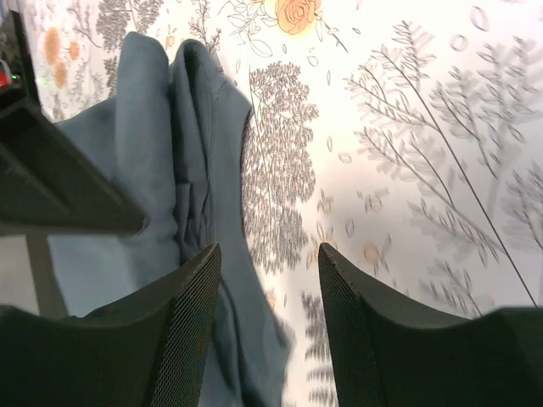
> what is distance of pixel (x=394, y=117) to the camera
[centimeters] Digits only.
16.6
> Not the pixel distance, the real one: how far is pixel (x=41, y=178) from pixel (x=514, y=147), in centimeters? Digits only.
21.5
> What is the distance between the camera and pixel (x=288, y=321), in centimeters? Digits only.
21.1
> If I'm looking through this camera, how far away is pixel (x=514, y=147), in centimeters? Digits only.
13.9
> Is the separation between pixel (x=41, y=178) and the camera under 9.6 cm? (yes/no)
No.
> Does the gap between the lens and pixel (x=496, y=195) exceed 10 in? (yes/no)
No.
